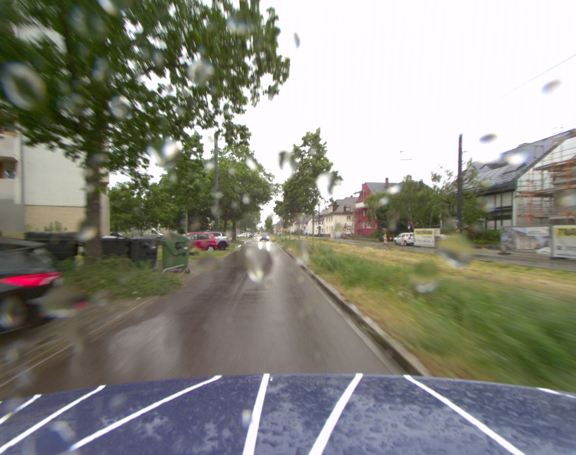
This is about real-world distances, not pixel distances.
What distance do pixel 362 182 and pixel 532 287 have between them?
189 ft

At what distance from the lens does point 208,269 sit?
11846 millimetres

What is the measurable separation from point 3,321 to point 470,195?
36675mm

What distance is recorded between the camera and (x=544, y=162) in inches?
1152

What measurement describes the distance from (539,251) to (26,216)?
32.2 m

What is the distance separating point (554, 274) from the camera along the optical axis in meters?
10.6

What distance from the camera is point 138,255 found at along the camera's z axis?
8.80 metres

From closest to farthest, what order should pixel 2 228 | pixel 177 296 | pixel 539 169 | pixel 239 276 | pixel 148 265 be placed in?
1. pixel 177 296
2. pixel 148 265
3. pixel 239 276
4. pixel 2 228
5. pixel 539 169

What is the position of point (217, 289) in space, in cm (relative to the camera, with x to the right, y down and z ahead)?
(-213, 184, 794)

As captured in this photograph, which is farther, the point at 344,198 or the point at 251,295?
the point at 344,198

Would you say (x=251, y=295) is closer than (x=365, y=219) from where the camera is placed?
Yes

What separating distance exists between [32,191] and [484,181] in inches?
1496

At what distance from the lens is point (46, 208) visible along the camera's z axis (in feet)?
57.1

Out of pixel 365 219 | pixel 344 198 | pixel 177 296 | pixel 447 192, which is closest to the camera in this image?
pixel 177 296

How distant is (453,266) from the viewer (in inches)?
519

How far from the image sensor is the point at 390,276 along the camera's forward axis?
7.94 metres

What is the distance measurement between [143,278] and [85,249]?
161 cm

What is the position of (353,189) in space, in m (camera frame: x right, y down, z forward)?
(14.68, -8.59, 65.04)

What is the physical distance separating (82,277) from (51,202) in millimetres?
16099

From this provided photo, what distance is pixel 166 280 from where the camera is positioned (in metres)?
7.67

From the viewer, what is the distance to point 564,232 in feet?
53.2

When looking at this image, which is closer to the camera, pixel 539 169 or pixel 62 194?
pixel 62 194

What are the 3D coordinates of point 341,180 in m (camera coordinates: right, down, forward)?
(2.94, -2.64, 15.87)
